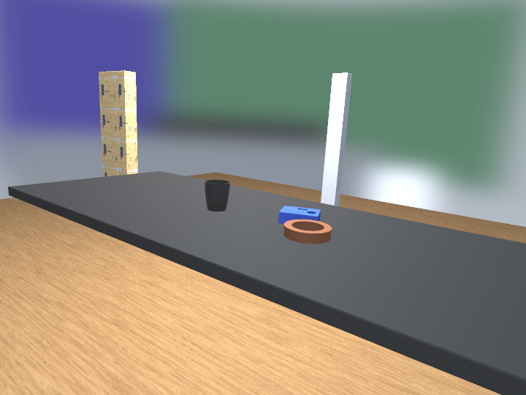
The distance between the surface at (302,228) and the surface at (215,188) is 27.1 centimetres.
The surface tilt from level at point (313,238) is 90°.
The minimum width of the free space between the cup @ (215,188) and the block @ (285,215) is 16.1 centimetres.
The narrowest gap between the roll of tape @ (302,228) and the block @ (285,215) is 1.8 centimetres.
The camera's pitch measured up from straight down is 78°.
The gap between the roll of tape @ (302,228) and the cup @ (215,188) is 22.2 centimetres.
